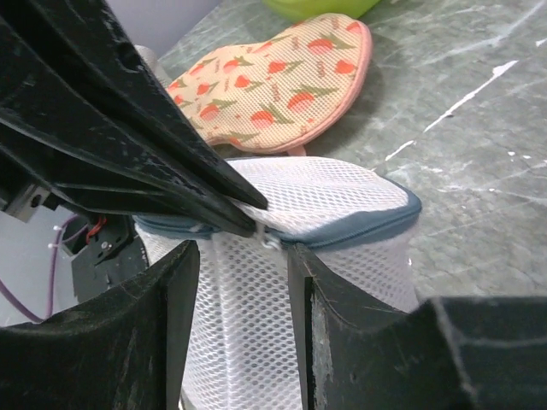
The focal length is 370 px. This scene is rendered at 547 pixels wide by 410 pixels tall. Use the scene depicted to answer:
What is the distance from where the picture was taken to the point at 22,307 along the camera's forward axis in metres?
0.498

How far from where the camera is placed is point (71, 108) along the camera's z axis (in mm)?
104

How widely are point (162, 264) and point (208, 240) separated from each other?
5.6 centimetres

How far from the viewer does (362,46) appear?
0.379 metres

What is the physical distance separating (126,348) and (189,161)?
0.267ft

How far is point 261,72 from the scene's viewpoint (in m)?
0.423

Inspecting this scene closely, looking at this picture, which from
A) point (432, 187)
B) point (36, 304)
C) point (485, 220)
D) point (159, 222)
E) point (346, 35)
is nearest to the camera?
point (159, 222)

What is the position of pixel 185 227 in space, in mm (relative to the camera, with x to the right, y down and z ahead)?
(-40, 10, 166)

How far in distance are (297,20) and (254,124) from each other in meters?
0.165

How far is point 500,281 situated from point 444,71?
21.4 centimetres

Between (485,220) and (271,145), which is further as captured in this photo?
(271,145)

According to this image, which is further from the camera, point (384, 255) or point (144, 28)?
point (144, 28)

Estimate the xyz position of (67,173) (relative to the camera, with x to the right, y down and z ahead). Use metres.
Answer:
(-0.080, -0.012, 0.139)

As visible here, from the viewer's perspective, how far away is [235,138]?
42.6 centimetres

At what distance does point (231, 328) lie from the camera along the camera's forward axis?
0.593 ft

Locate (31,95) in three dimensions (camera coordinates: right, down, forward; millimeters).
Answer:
(-64, -29, 94)

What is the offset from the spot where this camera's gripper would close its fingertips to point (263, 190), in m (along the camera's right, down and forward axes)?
(0.008, -0.025, 0.026)

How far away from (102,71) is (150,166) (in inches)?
1.28

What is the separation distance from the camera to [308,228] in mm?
151

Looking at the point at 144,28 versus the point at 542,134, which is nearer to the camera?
the point at 542,134

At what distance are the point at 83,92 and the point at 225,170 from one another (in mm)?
55

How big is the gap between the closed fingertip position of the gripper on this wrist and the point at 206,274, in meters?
0.036

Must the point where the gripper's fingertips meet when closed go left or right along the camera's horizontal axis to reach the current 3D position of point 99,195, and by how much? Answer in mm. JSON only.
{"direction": "left", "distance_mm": 63}

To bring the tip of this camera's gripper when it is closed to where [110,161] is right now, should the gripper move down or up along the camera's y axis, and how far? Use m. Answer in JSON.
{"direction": "up", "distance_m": 0.032}

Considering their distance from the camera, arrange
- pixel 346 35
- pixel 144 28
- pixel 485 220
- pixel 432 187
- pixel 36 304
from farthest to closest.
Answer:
pixel 144 28, pixel 36 304, pixel 346 35, pixel 432 187, pixel 485 220

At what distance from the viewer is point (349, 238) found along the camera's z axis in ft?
0.499

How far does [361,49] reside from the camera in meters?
0.377
